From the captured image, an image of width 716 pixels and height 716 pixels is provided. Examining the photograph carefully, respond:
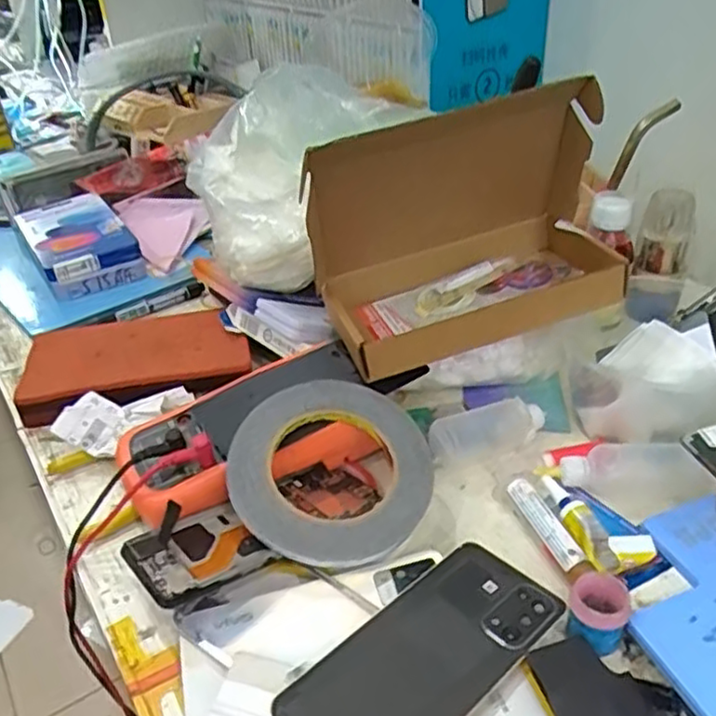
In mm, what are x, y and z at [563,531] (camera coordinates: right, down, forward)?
(124, 105, 420)

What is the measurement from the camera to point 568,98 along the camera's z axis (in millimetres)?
480

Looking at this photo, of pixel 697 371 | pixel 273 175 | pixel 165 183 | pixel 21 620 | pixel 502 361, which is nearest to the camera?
pixel 697 371

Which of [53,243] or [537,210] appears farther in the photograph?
[53,243]

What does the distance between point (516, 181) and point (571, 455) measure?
21.2 centimetres

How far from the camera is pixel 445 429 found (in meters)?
0.49

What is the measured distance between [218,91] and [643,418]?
834 mm

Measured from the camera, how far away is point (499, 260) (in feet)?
1.86

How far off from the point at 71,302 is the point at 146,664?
0.47 meters

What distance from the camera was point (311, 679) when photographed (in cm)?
34.9

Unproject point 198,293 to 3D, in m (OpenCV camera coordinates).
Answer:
(-0.172, -0.070, 0.751)

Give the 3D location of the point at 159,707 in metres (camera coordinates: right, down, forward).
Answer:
(-0.104, 0.183, 0.363)

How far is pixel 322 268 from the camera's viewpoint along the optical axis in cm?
53.6

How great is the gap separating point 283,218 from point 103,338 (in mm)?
195

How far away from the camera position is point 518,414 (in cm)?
50.1

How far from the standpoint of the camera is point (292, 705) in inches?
13.30

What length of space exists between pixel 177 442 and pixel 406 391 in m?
0.20

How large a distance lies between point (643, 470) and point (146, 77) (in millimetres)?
978

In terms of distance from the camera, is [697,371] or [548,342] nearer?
[697,371]

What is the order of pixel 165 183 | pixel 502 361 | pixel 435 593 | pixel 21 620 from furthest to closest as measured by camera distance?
pixel 21 620 > pixel 165 183 > pixel 502 361 > pixel 435 593

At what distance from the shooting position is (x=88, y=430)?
20.28 inches

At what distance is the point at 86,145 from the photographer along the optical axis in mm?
1035

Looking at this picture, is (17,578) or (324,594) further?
(17,578)
